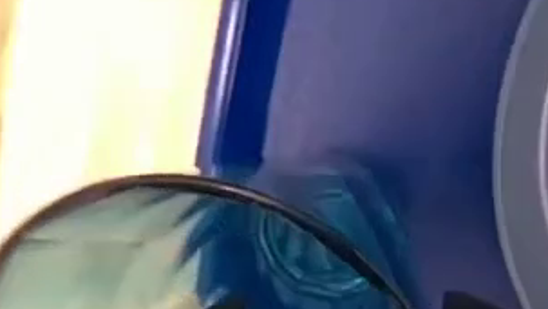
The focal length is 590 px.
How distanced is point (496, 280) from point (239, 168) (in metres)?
0.119

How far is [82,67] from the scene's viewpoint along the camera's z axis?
27.2 centimetres

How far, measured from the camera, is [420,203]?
242mm

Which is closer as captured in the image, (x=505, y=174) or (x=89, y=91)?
(x=505, y=174)

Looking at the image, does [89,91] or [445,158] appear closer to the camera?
[445,158]

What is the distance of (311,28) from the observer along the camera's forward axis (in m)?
0.245

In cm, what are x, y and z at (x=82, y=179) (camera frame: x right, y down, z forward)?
(-9.0, 1.3, 27.9)

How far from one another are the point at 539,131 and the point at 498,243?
4.9cm

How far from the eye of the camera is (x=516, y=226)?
225 millimetres

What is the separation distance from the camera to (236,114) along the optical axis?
0.250m

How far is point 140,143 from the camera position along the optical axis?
0.885 ft

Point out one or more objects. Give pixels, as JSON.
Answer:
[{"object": "cup", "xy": [107, 306]}]

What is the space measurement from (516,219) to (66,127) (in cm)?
20.2

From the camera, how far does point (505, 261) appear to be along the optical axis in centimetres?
22.8

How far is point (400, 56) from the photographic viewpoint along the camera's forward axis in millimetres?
238

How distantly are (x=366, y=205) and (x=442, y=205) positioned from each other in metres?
0.033

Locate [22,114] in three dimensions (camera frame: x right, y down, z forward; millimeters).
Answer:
(-118, -18, 281)
